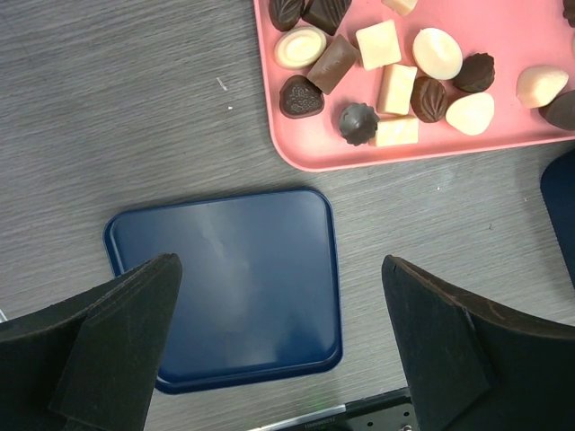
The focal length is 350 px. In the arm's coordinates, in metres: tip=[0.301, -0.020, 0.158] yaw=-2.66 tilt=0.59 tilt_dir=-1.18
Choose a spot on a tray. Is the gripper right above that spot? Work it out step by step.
Tray: at (526, 33)
Going straight down, the gripper lands at: (270, 188)
Error right in the image ~ 0.191 m
Error up in the image ~ 0.118 m
Image right, in the arm's axes = (cos(yaw), sin(yaw)) = (cos(-2.66), sin(-2.66)) = (-0.886, -0.463)
Image up, in the arm's axes = (-sin(yaw), cos(yaw)) = (0.463, -0.886)
Move = error right * image right + error up * image up = 0.191 * (-0.886, -0.463) + 0.118 * (0.463, -0.886) = (-0.115, -0.193) m
Target = tip + move = (0.301, -0.020) + (-0.115, -0.193) = (0.186, -0.213) m
Distance to move = sqrt((-0.115)**2 + (-0.193)**2) = 0.225 m
Lined up (within 0.02 m)? 0.225 >= 0.02, so no
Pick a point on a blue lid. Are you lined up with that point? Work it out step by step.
Blue lid: at (256, 314)
Going straight down, the gripper lands at: (270, 188)
Error right in the image ~ -0.014 m
Error up in the image ~ -0.119 m
Image right, in the arm's axes = (cos(yaw), sin(yaw)) = (cos(-2.66), sin(-2.66)) = (-0.886, -0.463)
Image up, in the arm's axes = (-sin(yaw), cos(yaw)) = (0.463, -0.886)
Move = error right * image right + error up * image up = -0.014 * (-0.886, -0.463) + (-0.119) * (0.463, -0.886) = (-0.043, 0.112) m
Target = tip + move = (0.301, -0.020) + (-0.043, 0.112) = (0.258, 0.092) m
Distance to move = sqrt((-0.043)**2 + 0.112**2) = 0.120 m
Lined up (within 0.02 m)? 0.120 >= 0.02, so no
